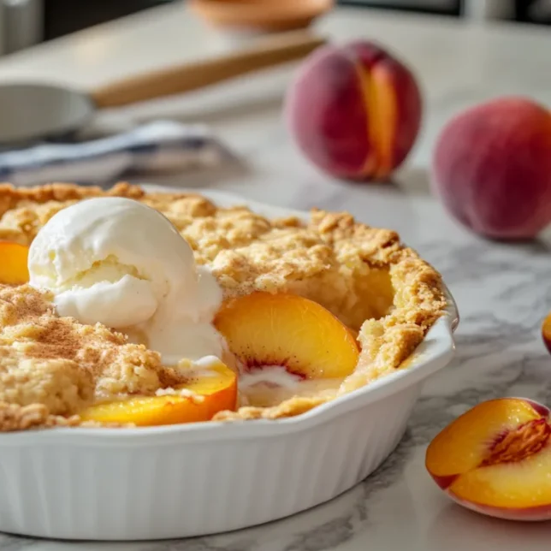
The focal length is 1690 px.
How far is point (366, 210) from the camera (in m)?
0.945
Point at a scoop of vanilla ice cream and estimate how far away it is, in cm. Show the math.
Location: (127, 276)
Edge pixels: (45, 225), (221, 339)
Apparent span = √((221 - 45)² + (339 - 225)²) = 210 px
Actual span ≈ 8.3 cm
Depth = focal length × actual span / apparent span = 1690 × 8.3 / 210 = 66.8 cm
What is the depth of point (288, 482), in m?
0.625
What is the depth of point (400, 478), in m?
0.665
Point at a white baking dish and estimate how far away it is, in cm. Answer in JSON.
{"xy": [119, 460], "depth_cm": 59.5}
